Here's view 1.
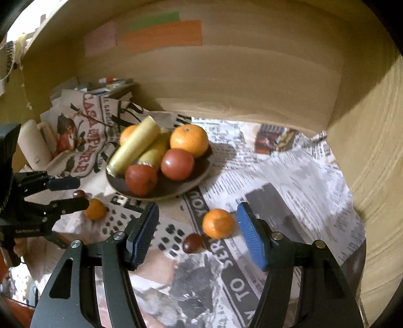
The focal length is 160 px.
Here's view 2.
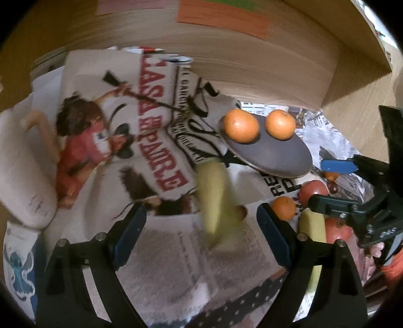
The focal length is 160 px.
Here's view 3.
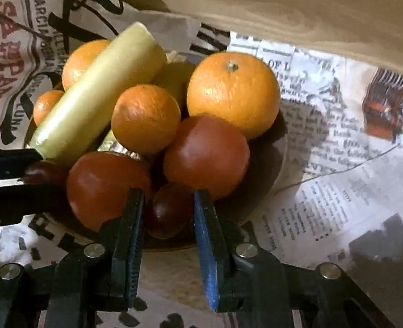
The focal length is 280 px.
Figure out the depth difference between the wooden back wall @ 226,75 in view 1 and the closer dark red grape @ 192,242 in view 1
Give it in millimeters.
Approximately 127 mm.
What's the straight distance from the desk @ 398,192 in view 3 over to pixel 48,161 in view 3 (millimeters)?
The distance is about 257 mm.
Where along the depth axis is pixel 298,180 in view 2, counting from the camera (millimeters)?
Maybe 226 mm.
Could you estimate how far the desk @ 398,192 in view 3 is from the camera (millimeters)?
Estimated at 184 mm.
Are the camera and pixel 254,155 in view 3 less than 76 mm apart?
No
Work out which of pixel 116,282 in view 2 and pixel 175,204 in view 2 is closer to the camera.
That's pixel 116,282 in view 2.
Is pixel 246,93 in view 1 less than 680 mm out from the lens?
Yes
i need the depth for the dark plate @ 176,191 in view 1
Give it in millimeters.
Maybe 210 mm.
